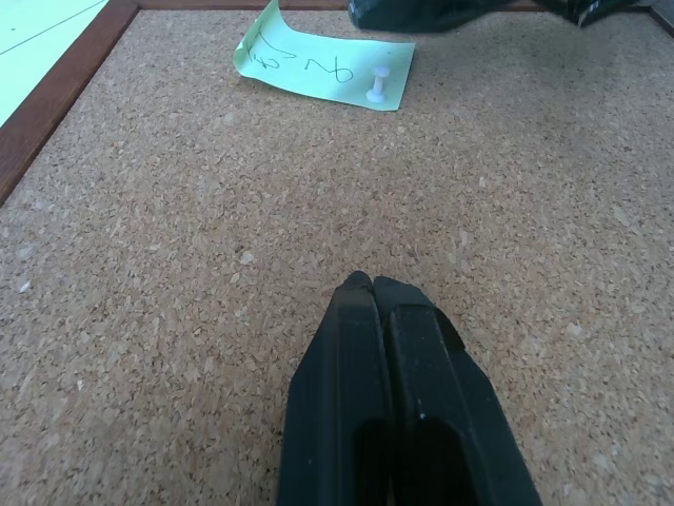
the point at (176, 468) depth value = 3 inches
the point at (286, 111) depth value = 6 inches
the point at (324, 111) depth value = 6 inches
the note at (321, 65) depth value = 7 inches
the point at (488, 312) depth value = 4 inches
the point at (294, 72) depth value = 7 inches
